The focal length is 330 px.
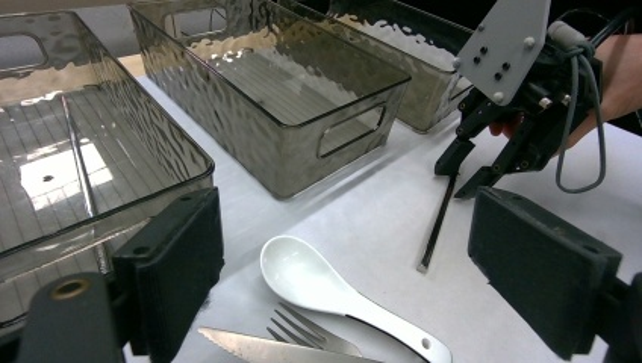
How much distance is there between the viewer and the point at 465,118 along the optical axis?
296 millimetres

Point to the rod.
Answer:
(438,223)

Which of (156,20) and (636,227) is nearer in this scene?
(636,227)

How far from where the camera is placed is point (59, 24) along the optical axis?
0.978 ft

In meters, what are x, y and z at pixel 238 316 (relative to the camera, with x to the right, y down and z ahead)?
(-0.051, 0.083, 0.201)

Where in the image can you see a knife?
(274, 348)

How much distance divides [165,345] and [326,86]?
35.5 centimetres

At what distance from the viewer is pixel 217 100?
27.6cm

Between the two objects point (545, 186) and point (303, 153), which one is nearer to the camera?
point (303, 153)

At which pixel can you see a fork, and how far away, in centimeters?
(309, 338), 19.8 centimeters

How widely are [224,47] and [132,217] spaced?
33.9cm

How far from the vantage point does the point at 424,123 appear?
36.5 cm

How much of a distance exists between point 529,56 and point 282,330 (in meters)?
0.221

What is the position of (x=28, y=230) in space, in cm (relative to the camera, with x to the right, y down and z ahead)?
(-19.7, 3.3, 21.9)

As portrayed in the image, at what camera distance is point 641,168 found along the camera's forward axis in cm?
39.2

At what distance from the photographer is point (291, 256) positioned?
0.225m

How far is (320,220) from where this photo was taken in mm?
265

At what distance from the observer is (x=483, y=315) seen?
22.6 centimetres

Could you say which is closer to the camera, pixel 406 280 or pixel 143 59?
pixel 406 280

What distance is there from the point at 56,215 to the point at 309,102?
26.1 centimetres
